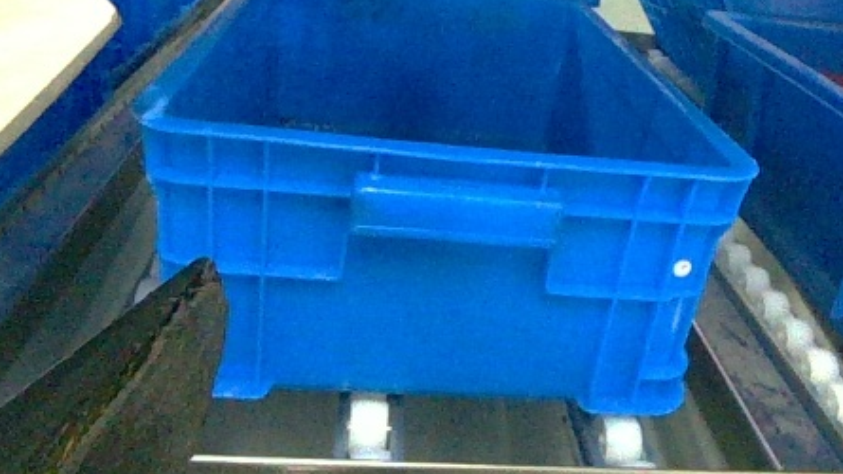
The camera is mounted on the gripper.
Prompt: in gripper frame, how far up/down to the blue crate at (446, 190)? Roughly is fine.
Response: 14 centimetres down.

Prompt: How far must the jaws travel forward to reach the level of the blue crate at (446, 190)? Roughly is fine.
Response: Approximately 22 centimetres.

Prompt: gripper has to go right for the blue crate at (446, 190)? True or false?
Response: false

